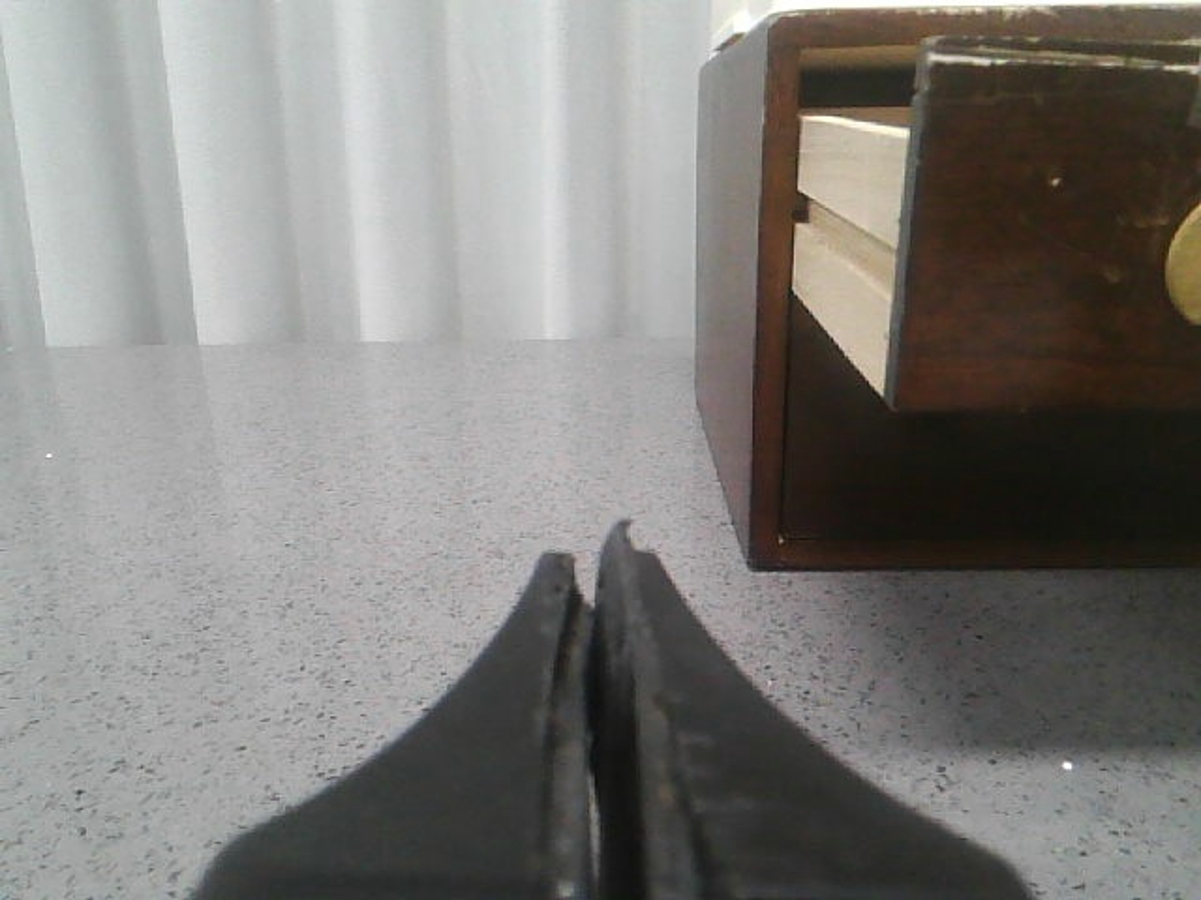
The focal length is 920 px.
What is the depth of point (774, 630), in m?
0.33
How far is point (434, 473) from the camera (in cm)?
48.8
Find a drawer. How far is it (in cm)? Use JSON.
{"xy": [999, 257], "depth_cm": 19.8}
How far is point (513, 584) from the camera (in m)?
0.37
